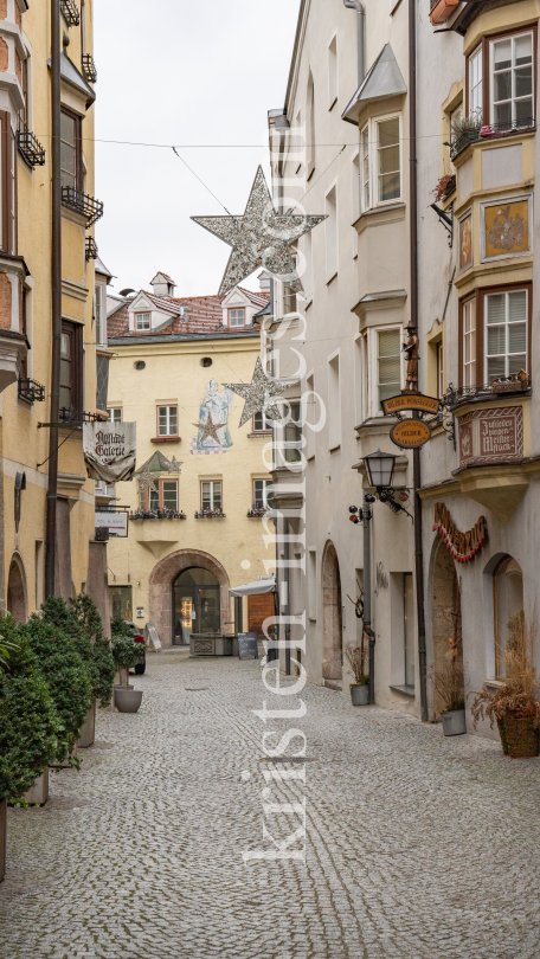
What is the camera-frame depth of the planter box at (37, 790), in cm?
1067.2
